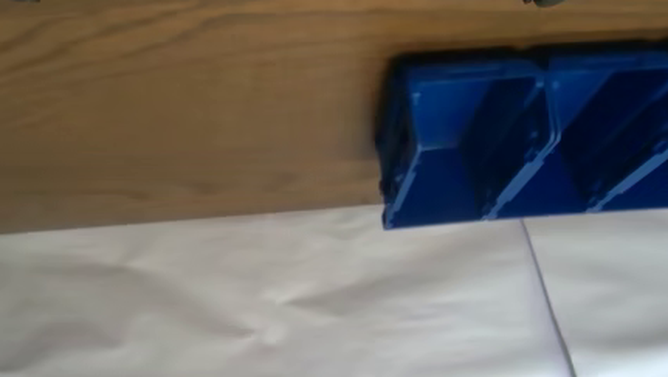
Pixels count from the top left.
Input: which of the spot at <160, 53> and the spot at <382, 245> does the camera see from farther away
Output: the spot at <382, 245>
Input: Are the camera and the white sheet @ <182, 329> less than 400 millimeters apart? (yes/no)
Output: no
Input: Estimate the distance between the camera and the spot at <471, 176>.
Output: 491 millimeters
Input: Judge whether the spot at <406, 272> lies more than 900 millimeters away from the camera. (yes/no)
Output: no
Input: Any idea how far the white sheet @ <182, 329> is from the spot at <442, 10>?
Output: 415 millimeters
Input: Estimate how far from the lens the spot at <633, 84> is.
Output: 418 millimeters
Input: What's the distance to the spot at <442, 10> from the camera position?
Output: 347 millimeters
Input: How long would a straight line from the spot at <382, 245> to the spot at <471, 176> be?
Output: 151 millimeters
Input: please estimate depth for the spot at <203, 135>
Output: 453 millimeters
